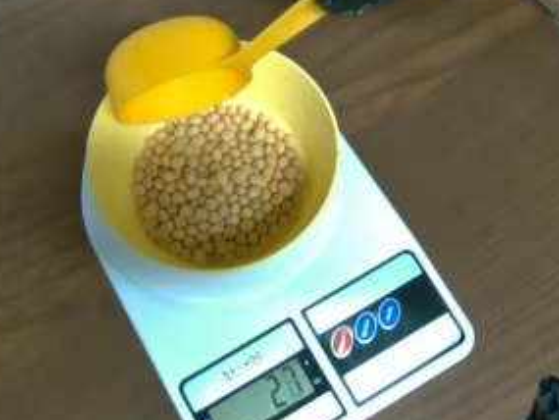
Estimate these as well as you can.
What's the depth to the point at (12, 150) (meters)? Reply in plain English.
In camera coordinates, the point at (12, 150) has a depth of 0.389 meters.
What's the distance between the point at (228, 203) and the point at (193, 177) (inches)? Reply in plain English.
The Euclidean distance from the point at (228, 203) to the point at (193, 177) measures 0.9 inches.
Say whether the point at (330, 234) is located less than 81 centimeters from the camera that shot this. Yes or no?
yes
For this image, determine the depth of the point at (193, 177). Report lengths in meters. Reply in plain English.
From the viewpoint of this photo, the point at (193, 177) is 0.330 meters away.
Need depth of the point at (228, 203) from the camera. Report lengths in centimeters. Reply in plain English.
The depth of the point at (228, 203) is 32.7 centimeters.
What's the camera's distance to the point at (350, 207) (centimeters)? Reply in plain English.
From the lens, the point at (350, 207) is about 35.3 centimeters away.
